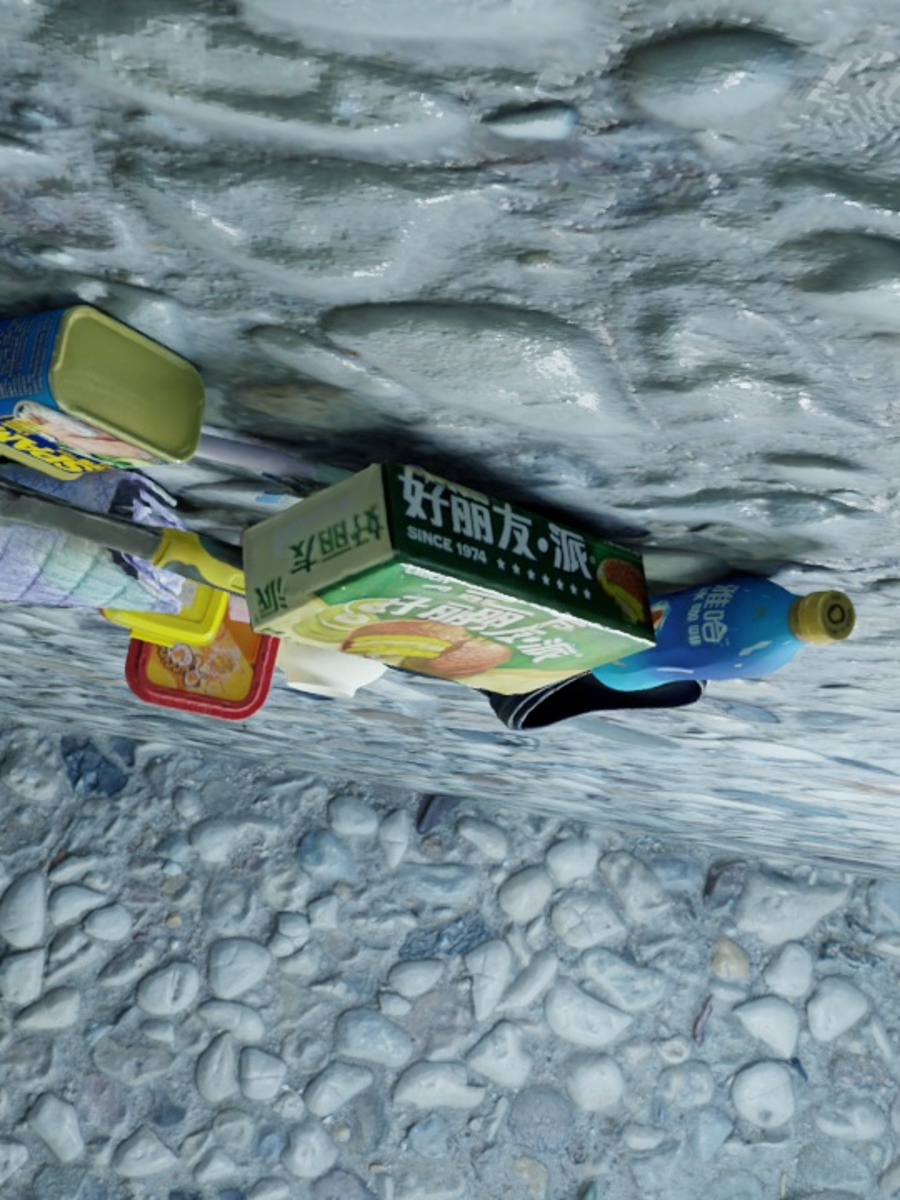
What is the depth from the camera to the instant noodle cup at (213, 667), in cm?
124.8
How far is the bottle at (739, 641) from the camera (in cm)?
96.4
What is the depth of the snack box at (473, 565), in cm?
87.8
